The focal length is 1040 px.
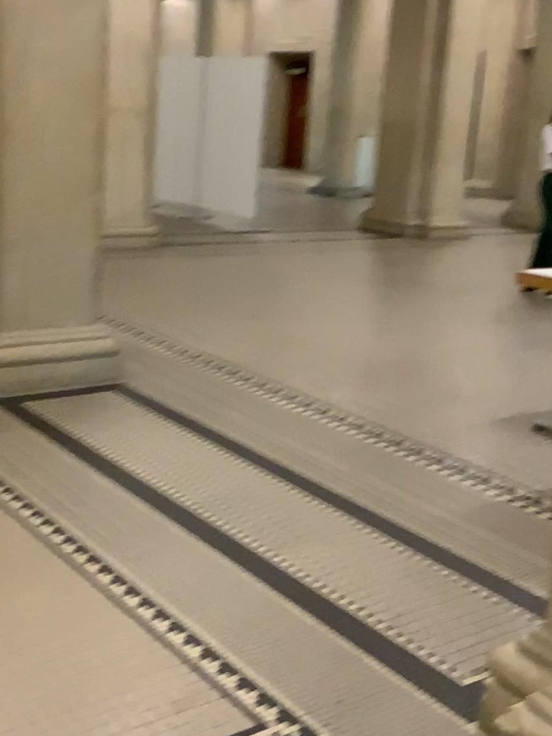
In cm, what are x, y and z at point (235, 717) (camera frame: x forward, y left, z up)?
(248, 10, -82)

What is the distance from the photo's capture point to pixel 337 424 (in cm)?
474

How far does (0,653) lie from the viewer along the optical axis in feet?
8.72

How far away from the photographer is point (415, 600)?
3.13 m

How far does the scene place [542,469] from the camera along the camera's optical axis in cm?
437

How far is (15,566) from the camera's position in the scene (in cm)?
314

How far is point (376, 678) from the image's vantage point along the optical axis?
2.70 m

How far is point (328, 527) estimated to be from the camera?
3.63 meters

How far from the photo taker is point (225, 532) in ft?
11.5

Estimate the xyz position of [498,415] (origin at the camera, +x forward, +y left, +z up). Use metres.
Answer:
(4.89, -1.03, -0.22)

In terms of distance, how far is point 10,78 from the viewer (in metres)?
4.62
